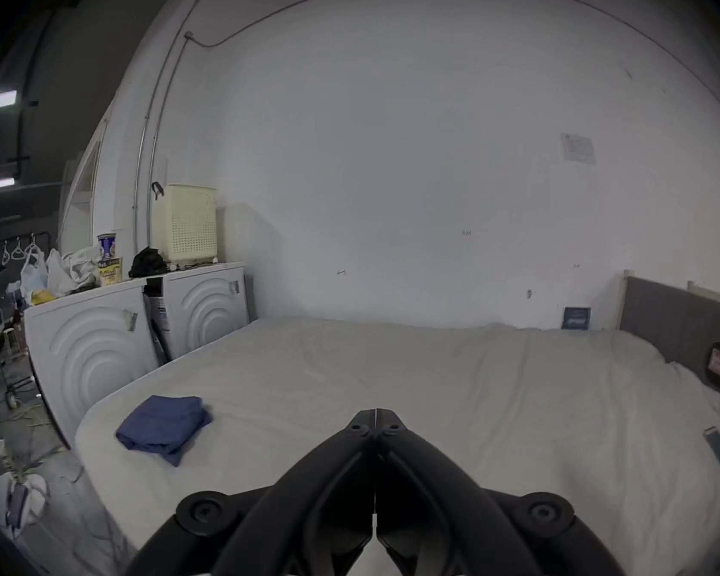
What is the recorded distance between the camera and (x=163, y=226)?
107.1cm

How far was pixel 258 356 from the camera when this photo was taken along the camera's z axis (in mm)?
820

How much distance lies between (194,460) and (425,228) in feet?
4.00

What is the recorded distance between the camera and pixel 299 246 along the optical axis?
137.1cm

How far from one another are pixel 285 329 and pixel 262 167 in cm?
104.5

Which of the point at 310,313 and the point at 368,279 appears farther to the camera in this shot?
the point at 310,313

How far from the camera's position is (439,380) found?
0.63 meters

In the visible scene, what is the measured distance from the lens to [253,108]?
1334mm

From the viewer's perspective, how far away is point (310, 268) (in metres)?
1.37

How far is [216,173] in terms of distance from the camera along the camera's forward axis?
1.51 meters

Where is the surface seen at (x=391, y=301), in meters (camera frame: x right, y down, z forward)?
(0.162, 0.067, 1.249)

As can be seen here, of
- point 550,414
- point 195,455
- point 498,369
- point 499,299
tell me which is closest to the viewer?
point 195,455

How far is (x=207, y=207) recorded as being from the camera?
1.30m

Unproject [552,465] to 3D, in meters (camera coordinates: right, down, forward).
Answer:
(0.357, 0.327, 0.273)

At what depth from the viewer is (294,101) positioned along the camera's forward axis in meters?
1.24

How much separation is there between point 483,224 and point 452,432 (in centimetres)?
96.4

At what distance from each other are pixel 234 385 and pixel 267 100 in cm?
174.0

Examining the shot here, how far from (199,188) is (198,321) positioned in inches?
32.01

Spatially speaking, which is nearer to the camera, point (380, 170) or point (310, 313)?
point (380, 170)

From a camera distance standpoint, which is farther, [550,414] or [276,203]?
[276,203]

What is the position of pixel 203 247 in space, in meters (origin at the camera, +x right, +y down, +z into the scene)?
(-0.968, -0.262, 1.305)

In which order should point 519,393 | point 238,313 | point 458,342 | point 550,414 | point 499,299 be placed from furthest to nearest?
1. point 238,313
2. point 499,299
3. point 458,342
4. point 519,393
5. point 550,414

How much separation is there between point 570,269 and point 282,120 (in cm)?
186.3
